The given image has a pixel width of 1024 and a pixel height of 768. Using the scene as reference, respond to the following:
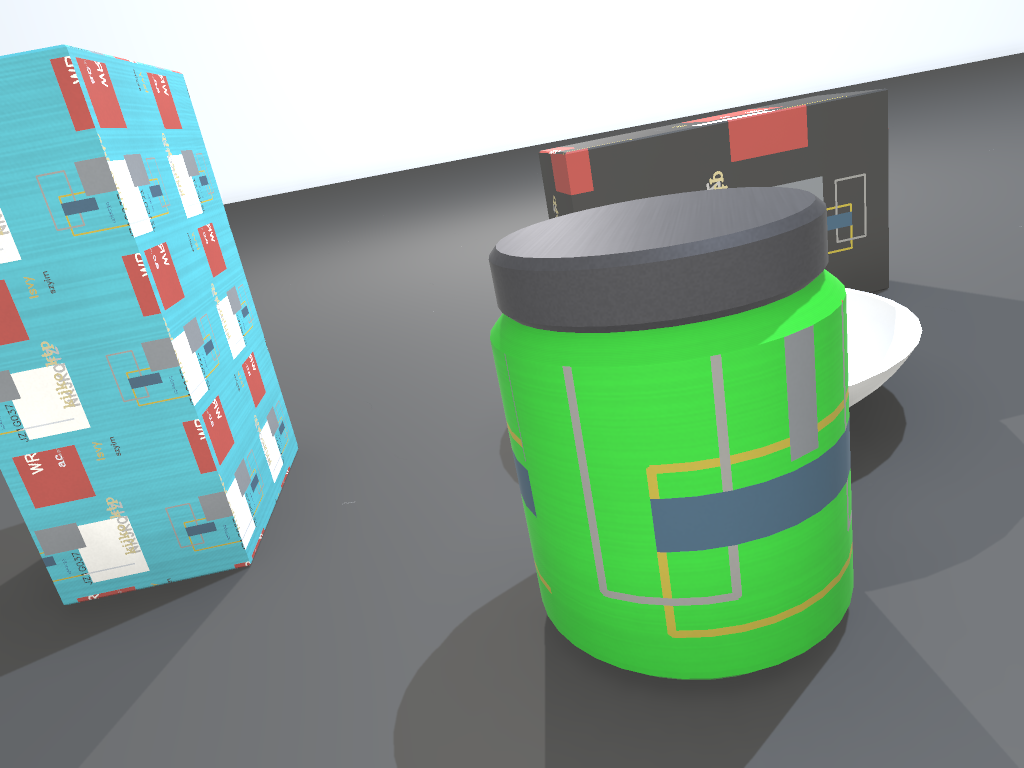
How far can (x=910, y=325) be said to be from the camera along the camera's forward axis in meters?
0.262

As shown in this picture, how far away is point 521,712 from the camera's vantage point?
16.6cm

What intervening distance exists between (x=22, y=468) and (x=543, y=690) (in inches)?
6.92

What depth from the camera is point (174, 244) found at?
0.786ft

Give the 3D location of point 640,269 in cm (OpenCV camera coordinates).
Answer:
(2.3, -2.0, 13.1)

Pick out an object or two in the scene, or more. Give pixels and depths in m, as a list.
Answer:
- box [126, 333]: 0.219 m

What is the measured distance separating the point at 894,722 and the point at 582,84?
2984 millimetres

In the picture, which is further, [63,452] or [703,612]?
[63,452]

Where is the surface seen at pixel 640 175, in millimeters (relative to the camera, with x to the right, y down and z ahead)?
(63, -103, 361)

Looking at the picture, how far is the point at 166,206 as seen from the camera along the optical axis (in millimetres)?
240

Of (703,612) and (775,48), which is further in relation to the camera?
(775,48)

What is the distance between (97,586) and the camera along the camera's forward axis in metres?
0.244

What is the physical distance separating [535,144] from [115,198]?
2.882 m

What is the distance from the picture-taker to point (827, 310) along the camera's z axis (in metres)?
0.142

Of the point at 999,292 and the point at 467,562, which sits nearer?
the point at 467,562

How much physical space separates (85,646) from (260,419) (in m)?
0.100

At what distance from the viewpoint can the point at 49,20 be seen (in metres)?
2.793

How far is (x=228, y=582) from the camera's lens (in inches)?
9.50
